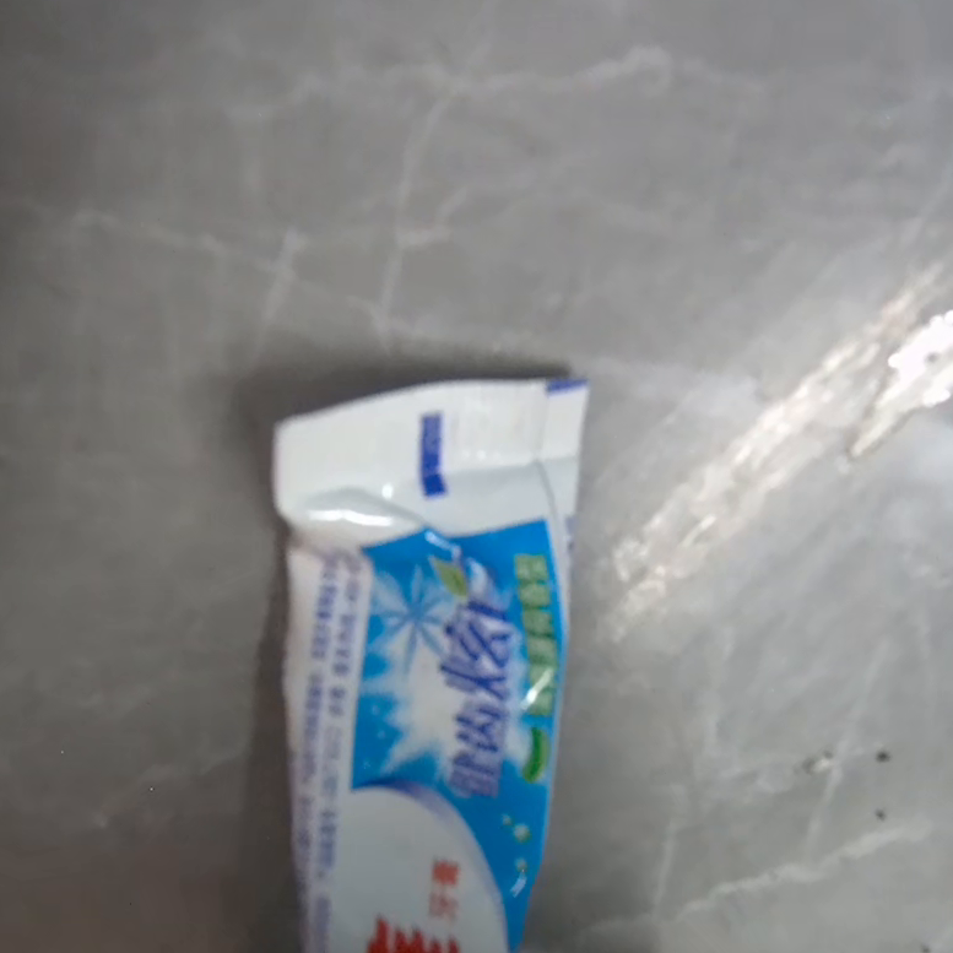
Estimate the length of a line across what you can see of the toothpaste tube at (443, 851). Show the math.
True size ≈ 2.4 cm
Edges: (293, 840), (541, 859)
Size in pixels = √((541 - 293)² + (859 - 840)²) = 249 px
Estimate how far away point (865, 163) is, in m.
0.071
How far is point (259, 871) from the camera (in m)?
0.089
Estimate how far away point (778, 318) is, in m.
0.075
